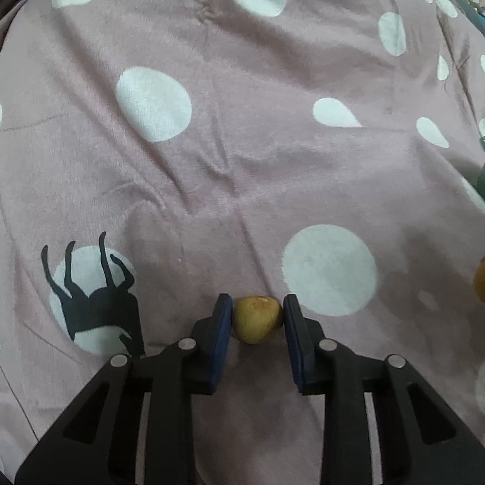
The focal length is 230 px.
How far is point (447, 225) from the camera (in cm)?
15.9
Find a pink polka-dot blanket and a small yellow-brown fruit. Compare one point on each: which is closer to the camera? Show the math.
Pink polka-dot blanket: at (260, 168), depth ≈ 17.6 cm
Small yellow-brown fruit: at (257, 319), depth ≈ 11.0 cm
Depths: 11.0 < 17.6
Closer to the camera: small yellow-brown fruit
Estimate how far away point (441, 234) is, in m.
0.157
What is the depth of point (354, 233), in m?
0.166
